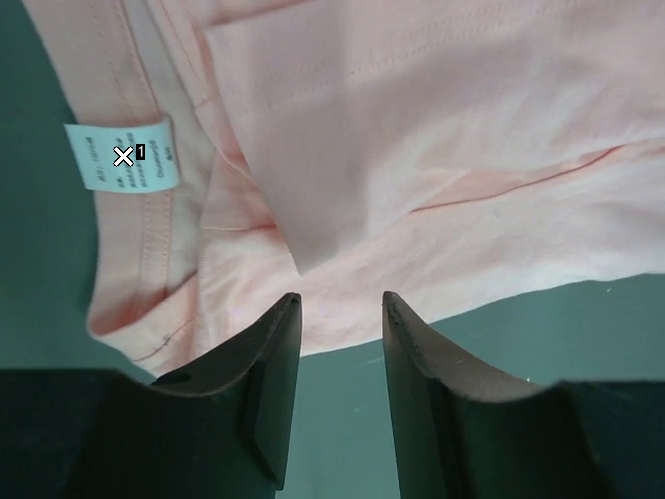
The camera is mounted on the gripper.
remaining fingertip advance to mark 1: 0.036 m
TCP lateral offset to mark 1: 0.078 m to the left
